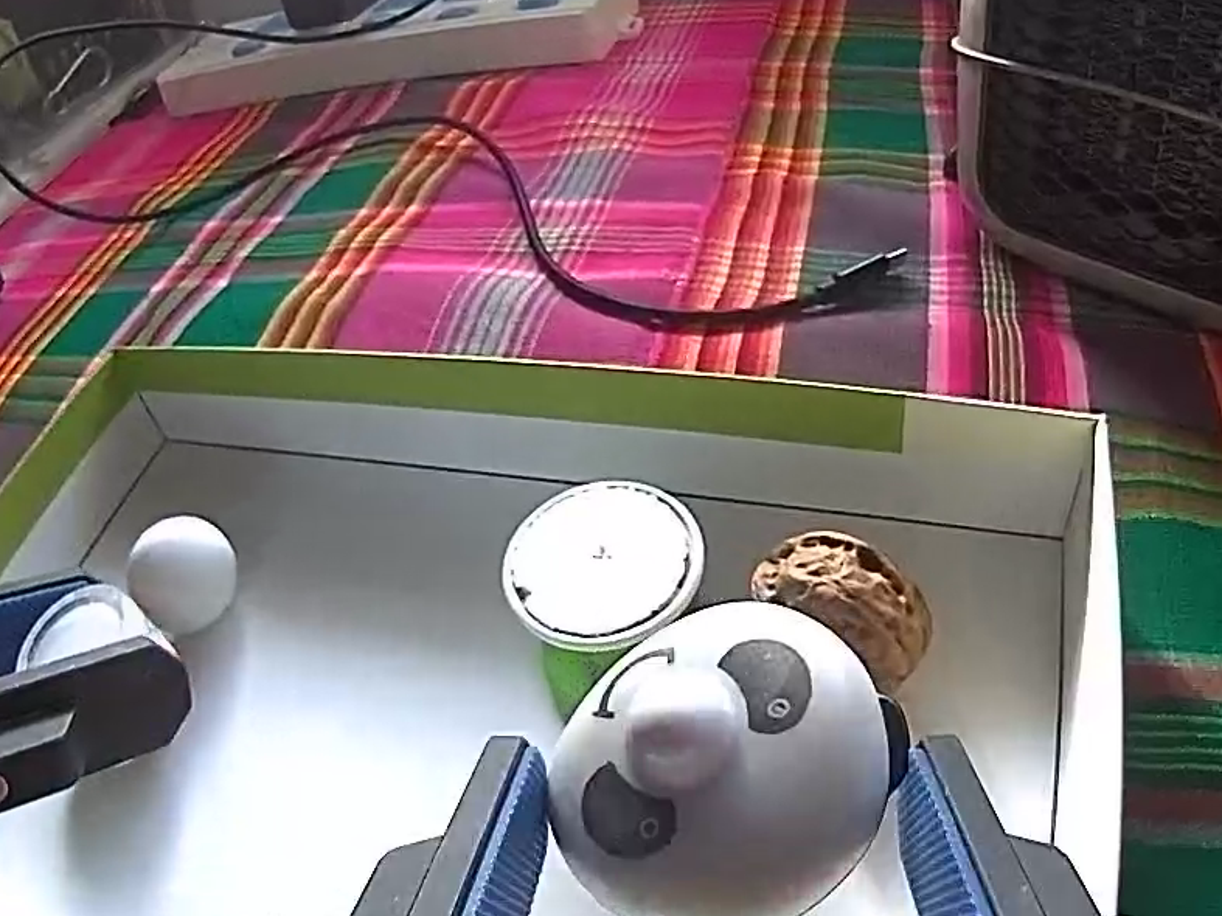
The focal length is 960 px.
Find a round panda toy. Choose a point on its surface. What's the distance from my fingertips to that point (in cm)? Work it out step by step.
Where the fingertips would meet: pixel (722, 784), depth ≈ 12.9 cm
Round panda toy: pixel (730, 778), depth ≈ 10.6 cm
Ahead = object depth - fingertip depth = 10.6 - 12.9 = -2.3 cm
Right of the fingertips ≈ 0.1 cm
Down from the fingertips ≈ -0.7 cm
Straight-line distance = √(ahead² + right² + down²) = √((-2.3)² + 0.1² + (-0.7)²) = 2.4 cm
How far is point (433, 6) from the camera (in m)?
0.392
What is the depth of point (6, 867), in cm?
15.6
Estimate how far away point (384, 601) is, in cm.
19.5
